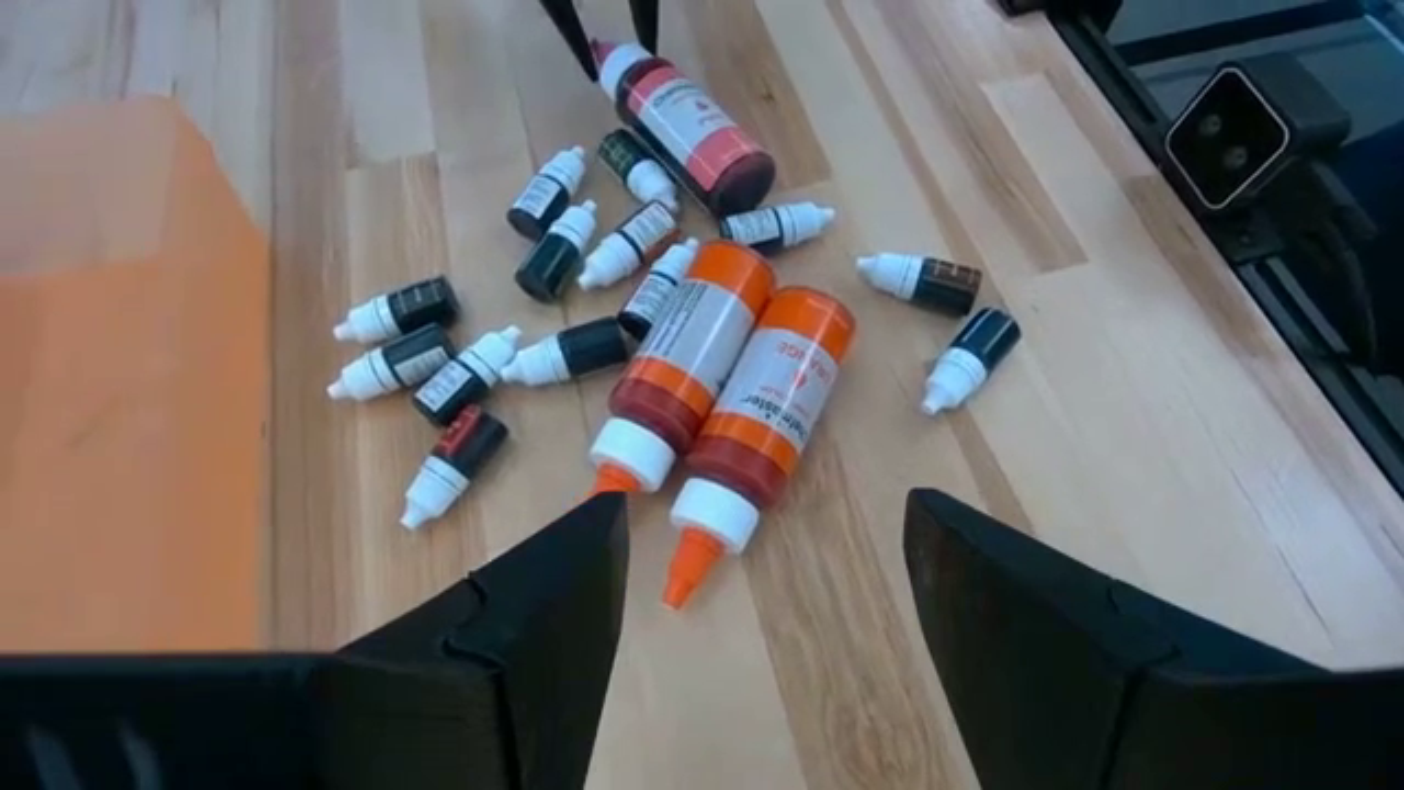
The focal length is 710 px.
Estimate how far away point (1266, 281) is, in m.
0.29
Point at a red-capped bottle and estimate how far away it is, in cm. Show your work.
Position in the image: (714, 156)
Opposite edges: (652, 148), (705, 95)
Size in the image = √((705 - 652)² + (148 - 95)²) = 75 px
Actual size ≈ 3.2 cm
Distance from the camera = focal length × actual size / size in the image = 710 × 3.2 / 75 = 30.3 cm
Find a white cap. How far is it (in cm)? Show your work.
Position in the image: (630, 448)
Opposite edges: (598, 435), (668, 471)
Size in the image = √((668 - 598)² + (471 - 435)²) = 79 px
Actual size ≈ 2.7 cm
Distance from the camera = focal length × actual size / size in the image = 710 × 2.7 / 79 = 24.3 cm
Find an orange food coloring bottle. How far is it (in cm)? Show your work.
Position in the image: (742, 459)
Opposite edges: (667, 602), (827, 297)
Size in the image = √((827 - 667)² + (602 - 297)²) = 344 px
Actual size ≈ 11.9 cm
Distance from the camera = focal length × actual size / size in the image = 710 × 11.9 / 344 = 24.6 cm
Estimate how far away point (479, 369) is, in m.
0.27
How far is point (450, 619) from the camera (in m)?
0.07
